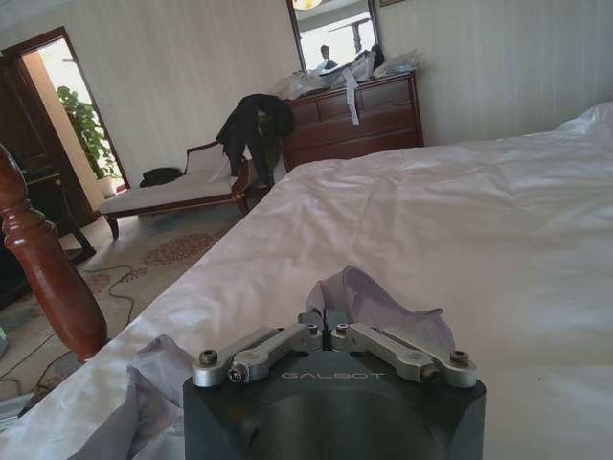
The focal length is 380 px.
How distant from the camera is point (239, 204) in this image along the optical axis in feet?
10.777

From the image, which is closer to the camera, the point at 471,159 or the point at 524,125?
the point at 471,159

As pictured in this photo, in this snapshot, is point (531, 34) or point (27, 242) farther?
point (531, 34)

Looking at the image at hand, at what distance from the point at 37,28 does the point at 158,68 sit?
1451 millimetres

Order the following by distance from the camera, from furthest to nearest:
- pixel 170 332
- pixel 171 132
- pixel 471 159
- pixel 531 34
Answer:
pixel 171 132 > pixel 531 34 > pixel 471 159 > pixel 170 332

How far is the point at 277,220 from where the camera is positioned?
1099 mm

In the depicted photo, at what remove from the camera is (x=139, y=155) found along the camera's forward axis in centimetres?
421.8

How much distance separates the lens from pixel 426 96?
3.218 meters

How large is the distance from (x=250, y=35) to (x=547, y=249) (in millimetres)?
3446

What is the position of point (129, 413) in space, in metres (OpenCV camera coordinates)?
(-0.202, 0.213, 0.437)

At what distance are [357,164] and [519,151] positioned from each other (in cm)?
57.8

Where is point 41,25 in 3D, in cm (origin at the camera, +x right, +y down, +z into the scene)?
(-274.1, -218.5, 391.2)

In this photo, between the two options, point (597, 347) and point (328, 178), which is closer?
point (597, 347)

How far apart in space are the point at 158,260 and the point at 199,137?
5.182 feet

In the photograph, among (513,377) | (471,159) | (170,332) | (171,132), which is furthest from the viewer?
(171,132)

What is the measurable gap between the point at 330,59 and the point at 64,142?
11.606 ft

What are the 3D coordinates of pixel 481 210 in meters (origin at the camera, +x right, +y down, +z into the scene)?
(0.404, -0.050, 0.840)

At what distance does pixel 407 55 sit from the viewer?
2.825m

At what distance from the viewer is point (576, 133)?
1315mm

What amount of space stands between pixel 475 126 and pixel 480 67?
466 mm

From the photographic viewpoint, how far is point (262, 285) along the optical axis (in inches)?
28.99

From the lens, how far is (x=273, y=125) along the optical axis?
3.105m

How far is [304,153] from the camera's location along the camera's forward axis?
3.228 meters
